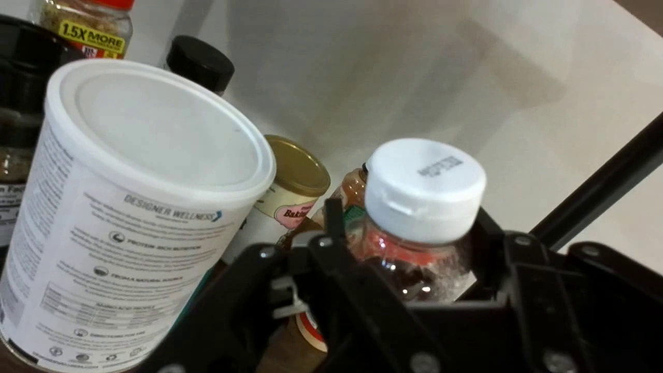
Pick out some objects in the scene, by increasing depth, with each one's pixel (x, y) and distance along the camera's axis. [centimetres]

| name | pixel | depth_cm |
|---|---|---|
| baking powder can | [141, 177] | 15.0 |
| spice jar with red lid | [100, 28] | 28.1 |
| baking powder can | [301, 178] | 29.7 |
| jar with black lid | [190, 58] | 31.5 |

